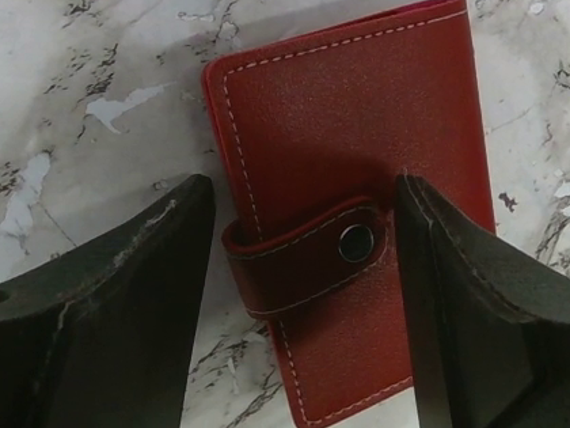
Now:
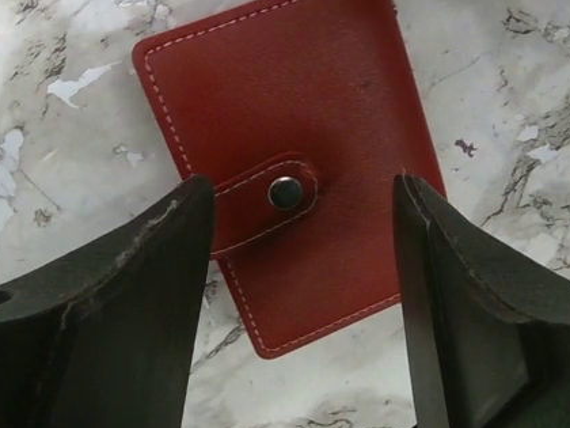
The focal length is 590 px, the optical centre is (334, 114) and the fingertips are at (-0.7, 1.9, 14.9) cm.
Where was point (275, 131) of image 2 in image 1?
[348, 173]
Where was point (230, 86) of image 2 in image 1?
[306, 120]
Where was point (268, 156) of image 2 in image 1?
[339, 201]
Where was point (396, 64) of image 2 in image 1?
[470, 110]
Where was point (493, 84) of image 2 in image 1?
[539, 138]
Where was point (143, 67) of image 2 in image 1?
[218, 89]
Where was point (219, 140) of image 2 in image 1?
[289, 179]
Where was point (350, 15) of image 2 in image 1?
[433, 54]
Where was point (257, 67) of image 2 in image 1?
[336, 101]
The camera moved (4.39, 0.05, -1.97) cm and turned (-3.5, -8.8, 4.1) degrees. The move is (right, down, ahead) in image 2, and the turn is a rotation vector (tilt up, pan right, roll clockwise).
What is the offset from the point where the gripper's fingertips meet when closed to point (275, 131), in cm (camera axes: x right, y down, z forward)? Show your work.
Same point in image 1: (348, 173)
Lens distortion: small
With the camera's turn undone = (348, 173) rotated by (3.5, 8.8, -4.1) degrees = (442, 133)
Disparity in x = 442 - 275 = 167 px
Pixels from centre = 442 - 334 = 108 px
Depth = (focal length · move right - pixels from centre · move ahead) / disparity = (590 · 4.39 - 108 · (-1.97)) / 167 = (2590.1 - (-212.76)) / 167 = 2802.86 / 167 = 16.8 cm
Right of the camera = (x - centre x) · depth / focal length = (275 - 334) · 16.8 / 590 = -1.7 cm
Down from the camera = (y - centre y) · depth / focal length = (131 - 114) · 16.8 / 590 = 0.5 cm
From the fingertips = (right, down, depth) - fingertips = (-1.7, 0.5, 16.8) - (-0.7, 1.9, 14.9) = (-1.0, -1.4, 1.9) cm
Between the fingers? no
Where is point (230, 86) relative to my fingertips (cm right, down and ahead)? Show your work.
Same point in image 1: (306, 120)
Lens distortion: small
With the camera's turn undone = (306, 120) rotated by (3.5, 8.8, -4.1) degrees = (396, 83)
Disparity in x = 396 - 230 = 166 px
Pixels from centre = 396 - 334 = 62 px
Depth = (focal length · move right - pixels from centre · move ahead) / disparity = (590 · 4.39 - 62 · (-1.97)) / 166 = (2590.1 - (-122.14)) / 166 = 2712.24 / 166 = 16.3 cm
Right of the camera = (x - centre x) · depth / focal length = (230 - 334) · 16.3 / 590 = -2.9 cm
Down from the camera = (y - centre y) · depth / focal length = (86 - 114) · 16.3 / 590 = -0.8 cm
From the fingertips = (right, down, depth) - fingertips = (-2.9, -0.8, 16.3) - (-0.7, 1.9, 14.9) = (-2.2, -2.7, 1.4) cm
Between the fingers? no
